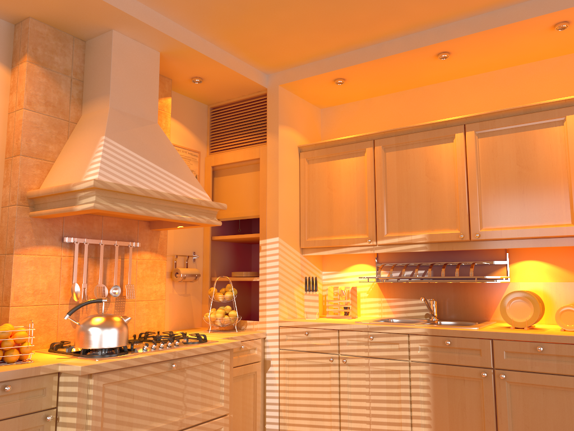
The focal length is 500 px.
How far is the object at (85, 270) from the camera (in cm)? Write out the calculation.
Edges: (85, 241), (84, 300)
True span: about 32.3 cm
Apparent span = sqrt((85 - 84)^2 + (300 - 241)^2) = 59 px
Depth = focal length * true span / apparent span = 500 * 32.3 / 59 = 273.7 cm
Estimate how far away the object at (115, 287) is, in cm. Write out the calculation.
Edges: (115, 243), (115, 297)
True span: about 31.2 cm
Apparent span = 297 - 243 = 54 px
Depth = focal length * true span / apparent span = 500 * 31.2 / 54 = 288.9 cm
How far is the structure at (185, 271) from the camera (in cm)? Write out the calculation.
Edges: (194, 251), (194, 281)
True span: about 21.5 cm
Apparent span = 281 - 251 = 30 px
Depth = focal length * true span / apparent span = 500 * 21.5 / 30 = 358.3 cm
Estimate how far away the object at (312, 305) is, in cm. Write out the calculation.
Edges: (311, 291), (311, 318)
True span: about 19.2 cm
Apparent span = 318 - 291 = 27 px
Depth = focal length * true span / apparent span = 500 * 19.2 / 27 = 355.6 cm
